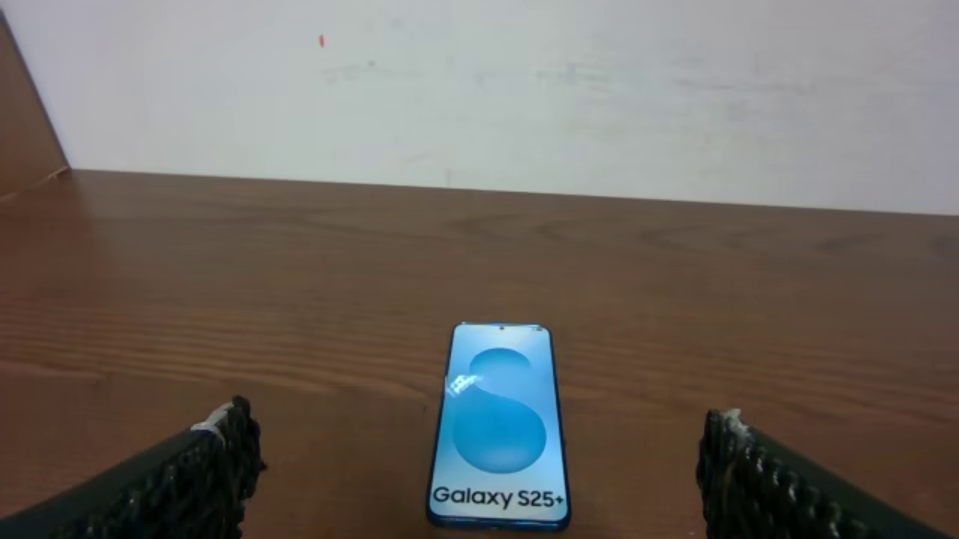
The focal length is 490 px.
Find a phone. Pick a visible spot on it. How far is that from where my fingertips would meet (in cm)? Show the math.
Where the fingertips would meet: at (478, 442), depth ≈ 9.5 cm
Phone: at (498, 476), depth ≈ 26.3 cm
Forward = object depth − fingertip depth = 26.3 − 9.5 = 16.8 cm
Right of the fingertips ≈ 0.9 cm
Down from the fingertips ≈ 7.8 cm
Straight-line distance = √(forward² + right² + down²) = √(16.8² + 0.9² + 7.8²) = 18.5 cm
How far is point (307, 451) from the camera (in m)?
0.281
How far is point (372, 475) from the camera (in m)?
0.270
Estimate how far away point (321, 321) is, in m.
0.382
